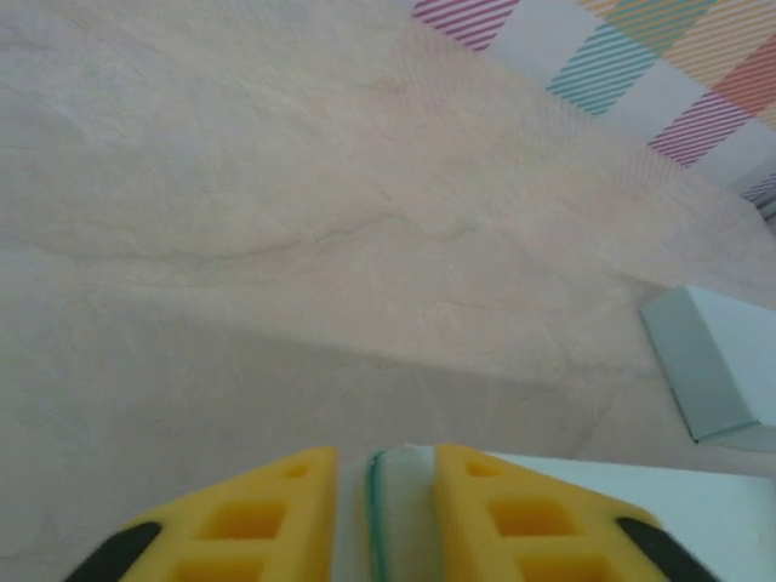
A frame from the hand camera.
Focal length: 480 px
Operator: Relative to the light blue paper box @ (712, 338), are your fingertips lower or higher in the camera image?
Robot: In the camera image, the fingertips appear lower than the light blue paper box @ (712, 338).
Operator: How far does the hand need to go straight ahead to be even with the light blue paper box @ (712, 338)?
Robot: Something like 20.1 centimetres.
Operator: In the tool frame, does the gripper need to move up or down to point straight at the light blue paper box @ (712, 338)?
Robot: It's down in the gripper's frame.
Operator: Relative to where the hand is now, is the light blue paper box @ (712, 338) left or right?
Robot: That's right.
